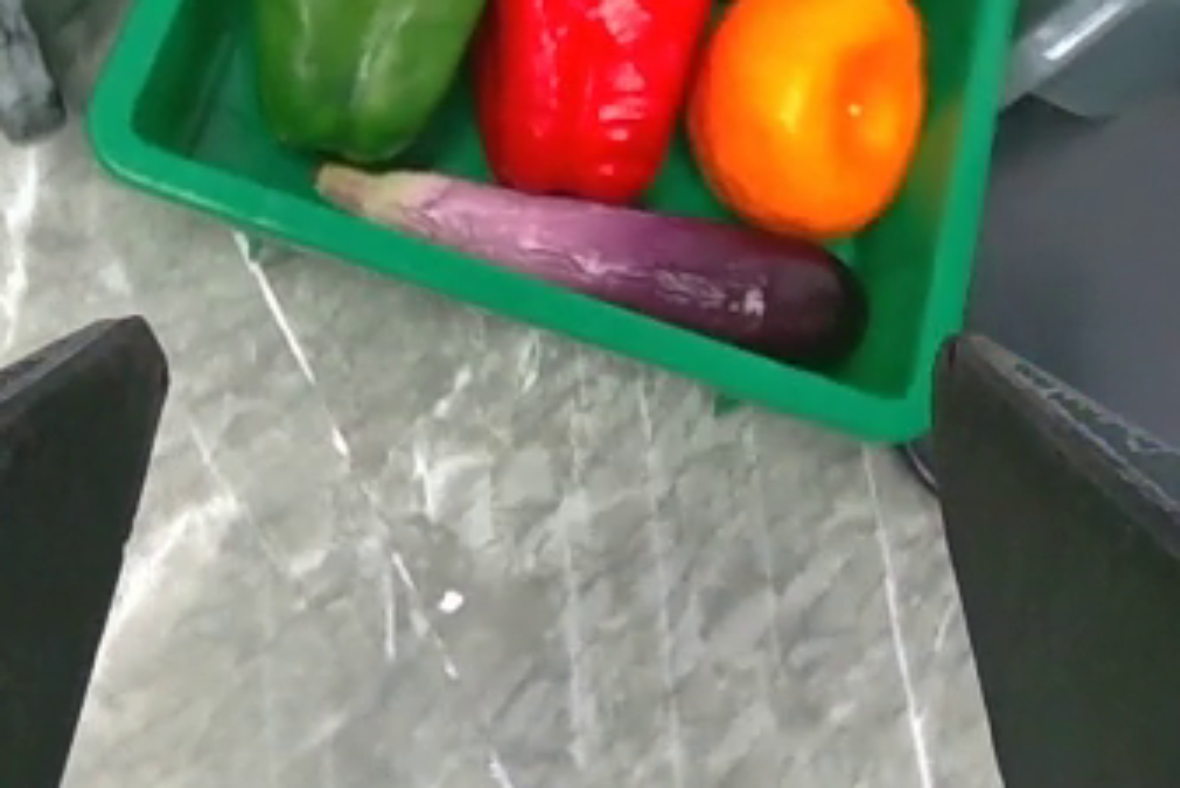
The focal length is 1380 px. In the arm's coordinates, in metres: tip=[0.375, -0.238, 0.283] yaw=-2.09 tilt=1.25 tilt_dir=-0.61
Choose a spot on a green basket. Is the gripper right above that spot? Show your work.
Green basket: at (173, 120)
Going straight down, the gripper lands at: (322, 574)
Offset right in the image ≈ -0.055 m
Offset up in the image ≈ 0.120 m
Image right, in the arm's axes = (cos(yaw), sin(yaw)) = (cos(-2.09), sin(-2.09)) = (-0.496, -0.868)
Image up, in the arm's axes = (-sin(yaw), cos(yaw)) = (0.868, -0.496)
Move = offset right × image right + offset up × image up = -0.055 × (-0.496, -0.868) + 0.120 × (0.868, -0.496) = (0.131, -0.012) m
New position = tip + move = (0.375, -0.238) + (0.131, -0.012) = (0.506, -0.250) m
Length of the move = √(0.131² + (-0.012)²) = 0.132 m
Lined up (within 0.02 m)? 0.132 ≥ 0.02, so no
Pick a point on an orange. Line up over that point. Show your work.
Orange: at (803, 117)
Going straight down, the gripper lands at: (322, 574)
Offset right in the image ≈ 0.121 m
Offset up in the image ≈ 0.127 m
Image right, in the arm's axes = (cos(yaw), sin(yaw)) = (cos(-2.09), sin(-2.09)) = (-0.496, -0.868)
Image up, in the arm's axes = (-sin(yaw), cos(yaw)) = (0.868, -0.496)
Move = offset right × image right + offset up × image up = 0.121 × (-0.496, -0.868) + 0.127 × (0.868, -0.496) = (0.050, -0.168) m
New position = tip + move = (0.375, -0.238) + (0.050, -0.168) = (0.425, -0.406) m
Length of the move = √(0.050² + (-0.168)²) = 0.175 m
Lined up already (within 0.02 m)? 0.175 ≥ 0.02, so no
